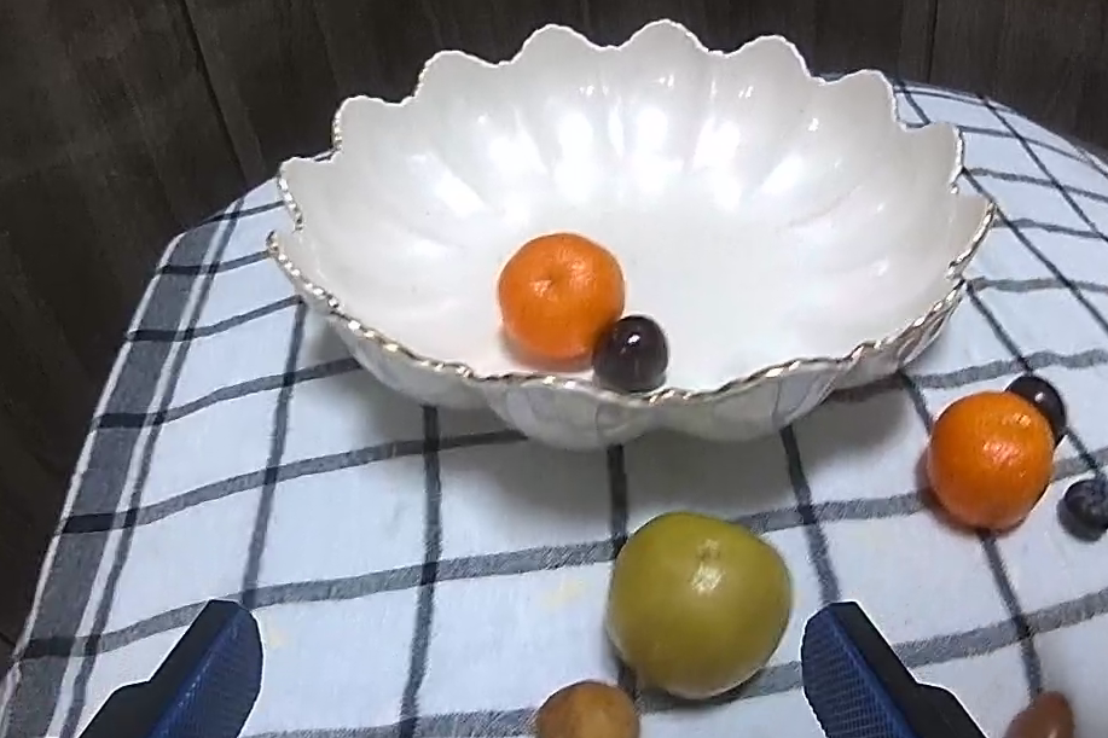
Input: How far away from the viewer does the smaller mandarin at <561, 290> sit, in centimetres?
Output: 26 cm
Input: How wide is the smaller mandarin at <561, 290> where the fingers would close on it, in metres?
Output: 0.04 m
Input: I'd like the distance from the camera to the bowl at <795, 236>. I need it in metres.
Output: 0.32 m
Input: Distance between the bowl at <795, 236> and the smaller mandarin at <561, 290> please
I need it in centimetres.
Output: 13 cm
